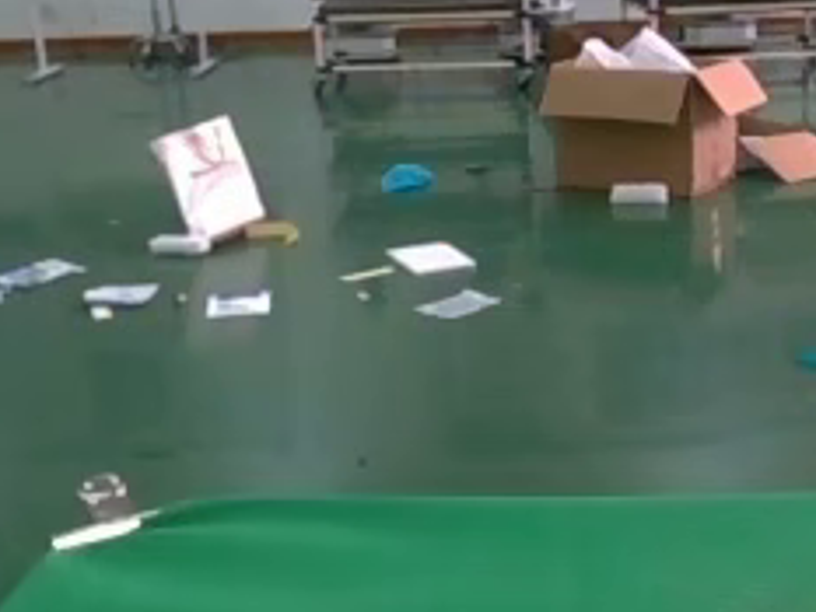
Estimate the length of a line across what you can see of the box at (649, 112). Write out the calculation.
Real size ≈ 61.1 cm
Opposite edges: (541, 108), (736, 116)
Size in pixels = √((736 − 541)² + (116 − 108)²) = 195 px
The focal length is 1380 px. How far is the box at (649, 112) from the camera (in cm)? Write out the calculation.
Distance = focal length × real size / size in pixels = 1380 × 61.1 / 195 = 432.4 cm
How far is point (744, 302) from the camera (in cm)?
337.3
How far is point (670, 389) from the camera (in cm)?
287.7
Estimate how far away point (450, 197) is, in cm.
429.6
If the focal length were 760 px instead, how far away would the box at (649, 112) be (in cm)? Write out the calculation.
Distance = focal length × real size / size in pixels = 760 × 61.1 / 195 = 238.1 cm
